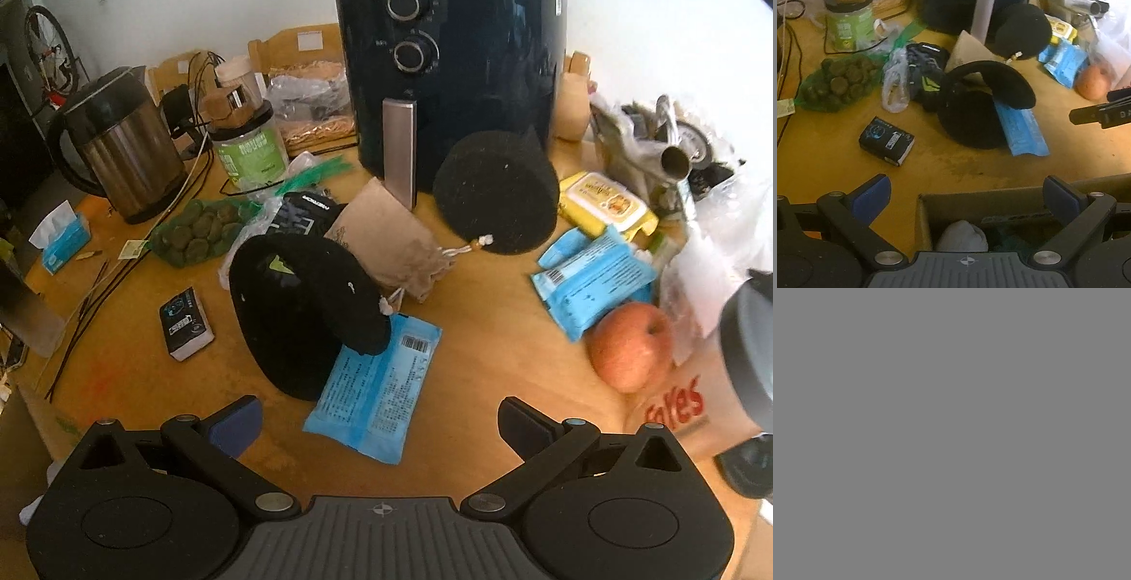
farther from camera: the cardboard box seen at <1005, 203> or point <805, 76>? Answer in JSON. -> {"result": "point <805, 76>"}
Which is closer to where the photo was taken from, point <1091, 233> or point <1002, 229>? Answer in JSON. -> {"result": "point <1091, 233>"}
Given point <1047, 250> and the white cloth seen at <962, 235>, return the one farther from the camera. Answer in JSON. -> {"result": "white cloth seen at <962, 235>"}
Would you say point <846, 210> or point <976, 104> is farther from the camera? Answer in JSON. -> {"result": "point <976, 104>"}
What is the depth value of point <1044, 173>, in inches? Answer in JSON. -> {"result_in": 16.6}
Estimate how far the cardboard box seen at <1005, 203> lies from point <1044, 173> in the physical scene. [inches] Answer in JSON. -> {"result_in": 8.6}
